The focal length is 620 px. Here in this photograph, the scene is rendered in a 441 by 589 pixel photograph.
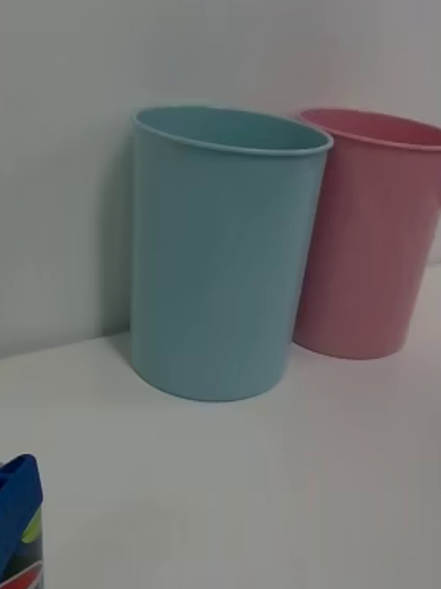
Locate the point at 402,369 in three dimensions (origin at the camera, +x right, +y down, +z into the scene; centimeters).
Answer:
(18.5, 7.6, 62.1)

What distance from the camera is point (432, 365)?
628 mm

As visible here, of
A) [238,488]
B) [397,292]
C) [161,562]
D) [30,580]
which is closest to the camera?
[30,580]

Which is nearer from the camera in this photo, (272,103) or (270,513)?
(270,513)

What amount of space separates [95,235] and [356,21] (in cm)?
34.3

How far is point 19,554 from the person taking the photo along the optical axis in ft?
0.92

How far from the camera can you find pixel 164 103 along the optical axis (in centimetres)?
56.1

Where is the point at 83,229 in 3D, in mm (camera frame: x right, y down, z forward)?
(-122, -58, 572)

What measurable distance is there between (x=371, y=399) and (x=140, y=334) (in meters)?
0.22

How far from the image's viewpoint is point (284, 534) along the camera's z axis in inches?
16.22

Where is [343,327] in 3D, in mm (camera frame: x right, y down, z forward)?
(122, 33, 612)

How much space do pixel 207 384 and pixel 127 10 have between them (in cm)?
31.5

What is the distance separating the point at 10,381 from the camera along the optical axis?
546 mm

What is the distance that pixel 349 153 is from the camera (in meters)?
0.54

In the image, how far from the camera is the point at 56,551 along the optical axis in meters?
0.39

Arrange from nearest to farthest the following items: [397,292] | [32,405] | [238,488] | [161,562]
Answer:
[161,562]
[238,488]
[32,405]
[397,292]

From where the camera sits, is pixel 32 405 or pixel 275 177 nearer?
pixel 275 177

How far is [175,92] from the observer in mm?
563

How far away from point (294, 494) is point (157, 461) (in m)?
0.10

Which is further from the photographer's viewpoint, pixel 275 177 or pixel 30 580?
pixel 275 177

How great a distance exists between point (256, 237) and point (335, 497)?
7.95 inches

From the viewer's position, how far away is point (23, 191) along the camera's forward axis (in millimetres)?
531

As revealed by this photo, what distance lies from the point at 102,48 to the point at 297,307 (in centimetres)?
27.5
